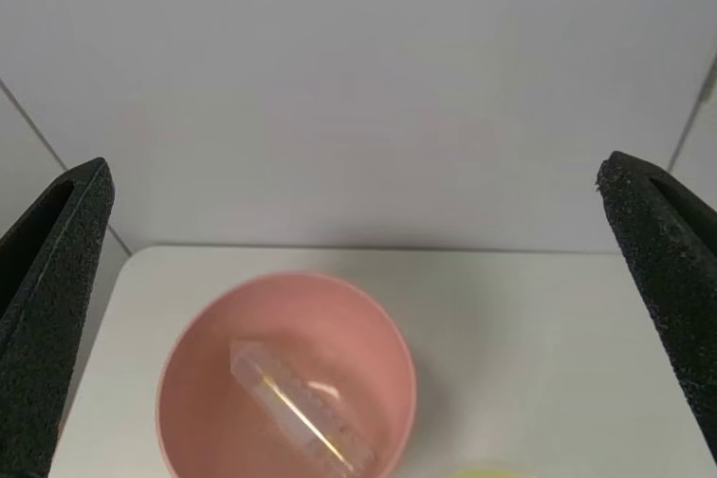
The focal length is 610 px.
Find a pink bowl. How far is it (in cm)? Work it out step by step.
Location: (244, 473)
Edges: (157, 397), (415, 397)
Span in the image = 415 - 157 = 258 px
Real span ~ 14.9 cm
Distance = focal length * real span / span in the image = 610 * 14.9 / 258 = 35.2 cm
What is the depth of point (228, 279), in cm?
49.1
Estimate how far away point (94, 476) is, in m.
0.416
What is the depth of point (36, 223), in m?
0.097
